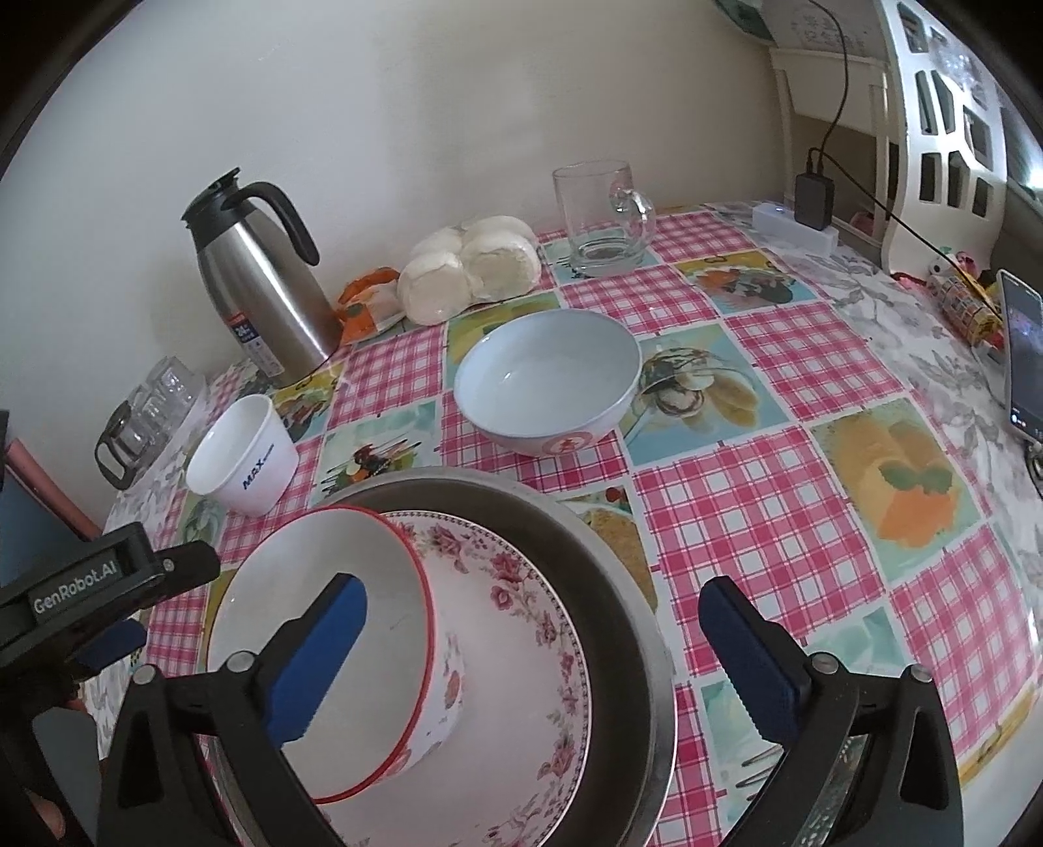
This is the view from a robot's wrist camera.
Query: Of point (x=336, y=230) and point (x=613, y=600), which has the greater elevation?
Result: Point (x=336, y=230)
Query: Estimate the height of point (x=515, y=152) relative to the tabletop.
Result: 12.0cm
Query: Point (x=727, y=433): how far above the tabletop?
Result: 0.0cm
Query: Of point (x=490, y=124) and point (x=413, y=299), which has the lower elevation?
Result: Point (x=413, y=299)
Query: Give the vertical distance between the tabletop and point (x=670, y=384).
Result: 0.0cm
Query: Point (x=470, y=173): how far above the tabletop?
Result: 10.9cm
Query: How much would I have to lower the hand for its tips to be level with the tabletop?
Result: 8.0cm
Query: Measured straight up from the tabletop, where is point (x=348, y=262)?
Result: 5.0cm
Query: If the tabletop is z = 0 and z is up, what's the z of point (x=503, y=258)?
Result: 4.9cm
